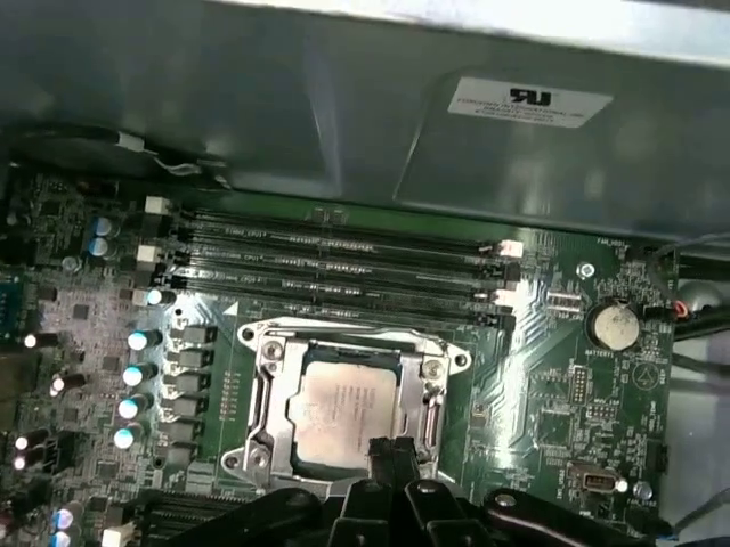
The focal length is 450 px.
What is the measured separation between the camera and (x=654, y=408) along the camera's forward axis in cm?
20.4

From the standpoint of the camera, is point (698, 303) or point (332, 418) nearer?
point (332, 418)

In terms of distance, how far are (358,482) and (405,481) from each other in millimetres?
18

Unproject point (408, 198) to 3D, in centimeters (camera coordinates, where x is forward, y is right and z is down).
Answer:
(19.0, 1.9, -3.4)

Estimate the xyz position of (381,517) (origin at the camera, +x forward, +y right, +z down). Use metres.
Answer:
(0.093, 0.004, 0.049)

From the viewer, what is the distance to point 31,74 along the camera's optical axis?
0.372 ft

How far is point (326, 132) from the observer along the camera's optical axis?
0.130m

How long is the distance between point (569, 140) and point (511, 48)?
0.147 feet

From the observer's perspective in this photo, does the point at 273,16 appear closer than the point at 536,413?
Yes

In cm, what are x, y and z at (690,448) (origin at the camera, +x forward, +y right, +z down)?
(21.6, 15.8, 8.2)

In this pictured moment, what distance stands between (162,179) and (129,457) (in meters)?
0.124

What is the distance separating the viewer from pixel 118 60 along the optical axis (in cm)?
10.2

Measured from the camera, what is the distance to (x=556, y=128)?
106mm

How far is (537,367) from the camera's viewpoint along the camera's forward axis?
203 mm

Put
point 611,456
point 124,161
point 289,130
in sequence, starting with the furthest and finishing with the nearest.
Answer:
1. point 611,456
2. point 124,161
3. point 289,130

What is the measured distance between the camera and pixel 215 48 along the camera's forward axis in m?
0.092

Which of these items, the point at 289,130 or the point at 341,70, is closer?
the point at 341,70

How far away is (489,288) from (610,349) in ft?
0.204

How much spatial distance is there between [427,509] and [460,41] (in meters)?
0.097

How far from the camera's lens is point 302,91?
0.106 metres

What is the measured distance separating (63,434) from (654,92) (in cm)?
23.8

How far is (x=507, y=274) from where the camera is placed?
0.624 feet

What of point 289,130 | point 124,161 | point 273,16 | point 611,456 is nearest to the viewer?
point 273,16
